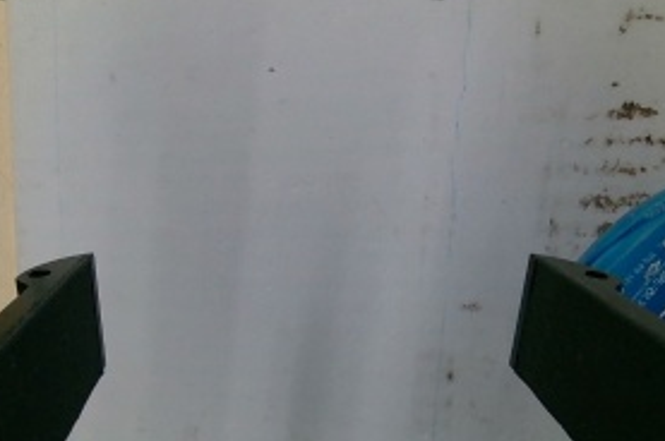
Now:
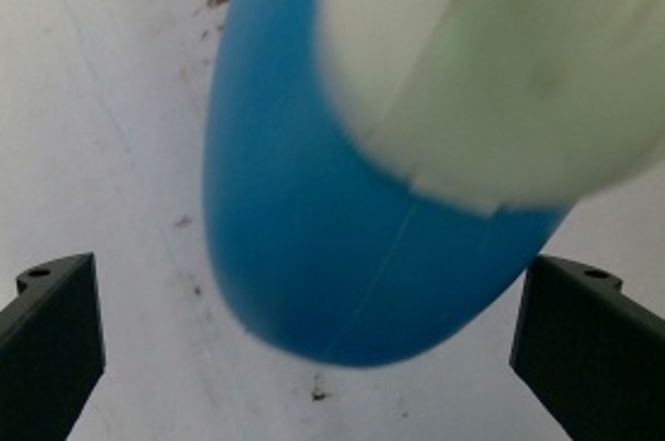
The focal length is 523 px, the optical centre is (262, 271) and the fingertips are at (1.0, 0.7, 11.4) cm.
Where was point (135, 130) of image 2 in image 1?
[470, 202]
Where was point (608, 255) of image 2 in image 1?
out of view
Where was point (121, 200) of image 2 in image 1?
[420, 260]
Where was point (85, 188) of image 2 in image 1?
[391, 234]
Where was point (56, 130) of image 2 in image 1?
[391, 170]
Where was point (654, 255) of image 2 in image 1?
out of view
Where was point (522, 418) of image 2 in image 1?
out of view
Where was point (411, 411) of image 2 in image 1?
out of view
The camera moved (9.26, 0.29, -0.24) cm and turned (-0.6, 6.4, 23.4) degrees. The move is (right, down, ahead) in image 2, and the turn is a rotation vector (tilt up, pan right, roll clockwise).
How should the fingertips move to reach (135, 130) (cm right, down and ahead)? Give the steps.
In image 1: (470, 202)
Lens distortion: small
With the camera's turn undone = (470, 202) rotated by (0.6, -6.4, -23.4) degrees = (363, 136)
Disparity in x = 363 - 135 = 228 px
Pixels from centre = 363 - 262 = 101 px
Depth = (focal length * move right - pixels from centre * move ahead) / disparity = (523 * 9.26 - 101 * (-0.24)) / 228 = (4842.98 - (-24.24)) / 228 = 4867.22 / 228 = 21.3 cm
Right of the camera = (x - centre x) * depth / focal length = (135 - 262) * 21.3 / 523 = -5.2 cm
Down from the camera = (y - centre y) * depth / focal length = (130 - 271) * 21.3 / 523 = -5.7 cm
Offset = (right, down, depth) - fingertips = (-5.2, -5.7, 21.3) - (1.0, 0.7, 11.4) = (-6.2, -6.4, 9.9) cm
Would the fingertips close on that exact spot? no
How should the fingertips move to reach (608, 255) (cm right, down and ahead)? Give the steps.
In image 1: out of view, so can't triangulate
Depth by eye: about 22.4 cm
Right of the camera: about 15.0 cm
Down from the camera: about -0.7 cm
Offset = (right, down, depth) - fingertips = (15.0, -0.7, 22.4) - (1.0, 0.7, 11.4) = (14.0, -1.4, 11.0) cm
Would the fingertips close on that exact spot? no
